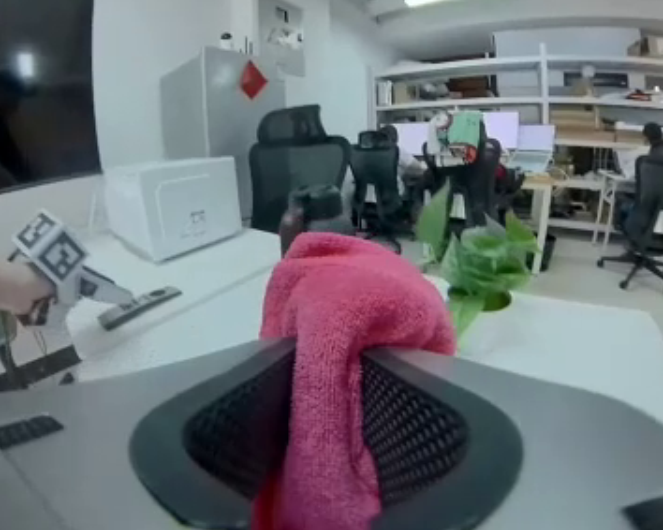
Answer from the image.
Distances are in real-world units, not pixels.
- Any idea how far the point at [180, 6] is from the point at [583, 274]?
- Approximately 3.40 m
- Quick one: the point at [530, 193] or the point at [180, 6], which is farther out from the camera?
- The point at [530, 193]
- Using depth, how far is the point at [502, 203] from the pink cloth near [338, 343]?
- Approximately 1.97 m
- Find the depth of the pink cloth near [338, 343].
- Approximately 0.10 m
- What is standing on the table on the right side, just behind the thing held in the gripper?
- a green leafy plant
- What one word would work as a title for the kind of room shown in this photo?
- Office
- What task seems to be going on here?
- picking up a pink cloth
